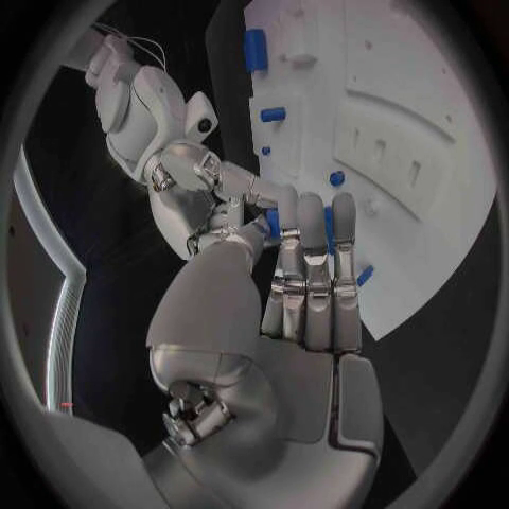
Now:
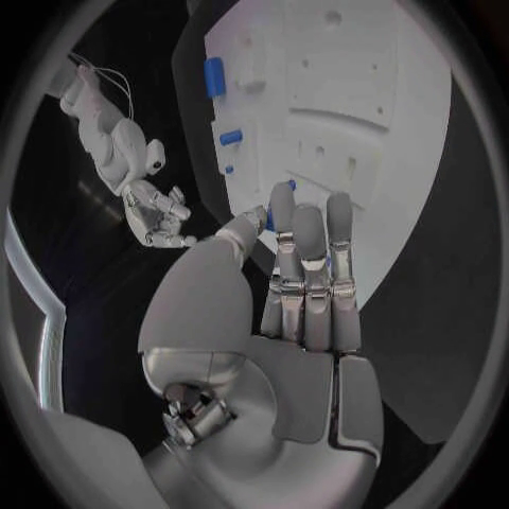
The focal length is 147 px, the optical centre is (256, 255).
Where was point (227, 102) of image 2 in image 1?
[269, 77]
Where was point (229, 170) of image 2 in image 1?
[266, 151]
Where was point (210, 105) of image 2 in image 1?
[248, 80]
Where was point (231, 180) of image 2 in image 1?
[268, 163]
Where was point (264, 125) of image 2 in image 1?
[313, 106]
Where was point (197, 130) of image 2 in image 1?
[231, 108]
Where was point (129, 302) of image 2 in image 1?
[149, 275]
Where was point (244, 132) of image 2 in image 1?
[288, 110]
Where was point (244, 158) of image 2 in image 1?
[285, 140]
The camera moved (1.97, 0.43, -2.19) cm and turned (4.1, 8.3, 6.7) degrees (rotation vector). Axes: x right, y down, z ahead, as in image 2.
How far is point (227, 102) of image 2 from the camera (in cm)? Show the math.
Match in image 1: (269, 77)
Lens distortion: too large to triangulate
Estimated depth ≈ 19.5 cm
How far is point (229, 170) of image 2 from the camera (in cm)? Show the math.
Match in image 1: (266, 151)
Lens distortion: too large to triangulate
Estimated depth ≈ 26.3 cm
